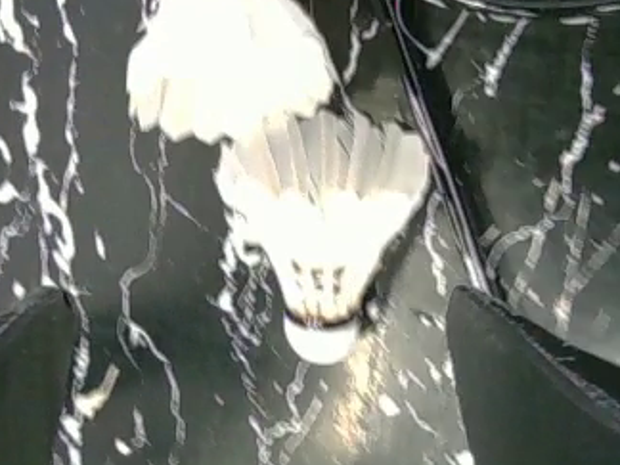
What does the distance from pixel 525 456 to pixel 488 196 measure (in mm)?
155

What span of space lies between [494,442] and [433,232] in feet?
0.485

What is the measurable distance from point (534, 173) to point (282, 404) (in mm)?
135

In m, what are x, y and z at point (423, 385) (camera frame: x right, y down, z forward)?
(0.041, 0.055, 0.275)

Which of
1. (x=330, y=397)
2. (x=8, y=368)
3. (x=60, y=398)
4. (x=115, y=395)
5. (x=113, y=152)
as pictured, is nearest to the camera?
(x=8, y=368)

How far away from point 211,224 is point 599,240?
0.145m

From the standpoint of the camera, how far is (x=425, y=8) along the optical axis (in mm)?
249

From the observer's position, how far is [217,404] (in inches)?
12.52

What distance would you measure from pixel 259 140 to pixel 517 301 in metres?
0.102

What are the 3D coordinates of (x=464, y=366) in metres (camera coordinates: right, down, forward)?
(0.028, 0.024, 0.137)

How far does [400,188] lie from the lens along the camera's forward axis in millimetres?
230

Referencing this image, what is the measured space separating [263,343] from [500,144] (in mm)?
122

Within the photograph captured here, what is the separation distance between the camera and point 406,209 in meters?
0.231

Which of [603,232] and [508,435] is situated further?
[603,232]

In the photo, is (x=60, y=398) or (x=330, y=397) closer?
(x=60, y=398)

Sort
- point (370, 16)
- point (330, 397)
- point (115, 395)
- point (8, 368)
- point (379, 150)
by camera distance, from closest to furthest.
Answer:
point (8, 368) → point (379, 150) → point (370, 16) → point (330, 397) → point (115, 395)

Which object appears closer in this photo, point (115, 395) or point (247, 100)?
point (247, 100)

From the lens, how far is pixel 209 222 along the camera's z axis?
302mm

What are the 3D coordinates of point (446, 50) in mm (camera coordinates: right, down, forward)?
(45, -60, 249)

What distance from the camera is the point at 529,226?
24.9 centimetres

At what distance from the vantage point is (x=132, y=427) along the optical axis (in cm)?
34.1

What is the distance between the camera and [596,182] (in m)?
0.238

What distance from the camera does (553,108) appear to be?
0.239m
